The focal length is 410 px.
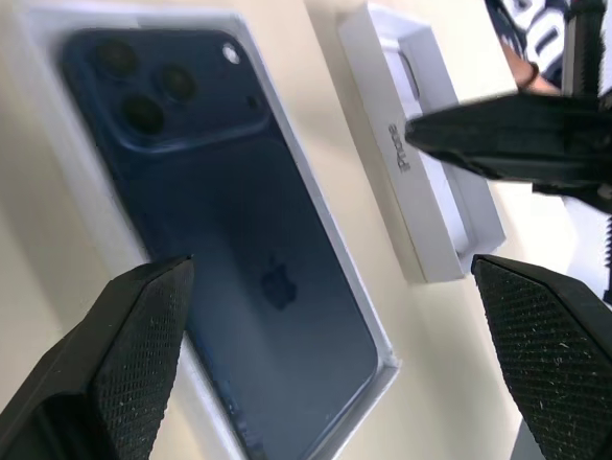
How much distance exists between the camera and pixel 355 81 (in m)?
0.282

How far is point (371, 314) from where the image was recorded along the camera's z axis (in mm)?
188

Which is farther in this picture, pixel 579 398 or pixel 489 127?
pixel 489 127

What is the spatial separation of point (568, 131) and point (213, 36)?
0.453 feet

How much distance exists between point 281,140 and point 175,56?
0.053 meters

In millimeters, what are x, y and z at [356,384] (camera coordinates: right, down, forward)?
(21, 63, 168)

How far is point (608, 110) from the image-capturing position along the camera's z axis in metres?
0.145

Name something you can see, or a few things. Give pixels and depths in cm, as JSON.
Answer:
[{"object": "dark navy-blue smartphone", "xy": [243, 282], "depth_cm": 14.0}, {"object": "shallow white cardboard tray", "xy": [382, 353], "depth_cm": 18.6}]

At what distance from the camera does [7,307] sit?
0.361 feet

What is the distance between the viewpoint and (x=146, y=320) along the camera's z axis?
72mm

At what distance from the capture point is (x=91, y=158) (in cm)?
11.9

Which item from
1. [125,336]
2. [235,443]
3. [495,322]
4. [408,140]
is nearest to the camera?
[125,336]

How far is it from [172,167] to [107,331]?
79mm

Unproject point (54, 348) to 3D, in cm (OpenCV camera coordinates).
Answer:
(-3.9, 1.8, 6.2)

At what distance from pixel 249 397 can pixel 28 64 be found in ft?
0.395

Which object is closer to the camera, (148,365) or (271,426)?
(148,365)

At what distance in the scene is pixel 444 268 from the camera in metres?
0.274

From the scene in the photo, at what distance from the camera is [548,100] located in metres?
0.147
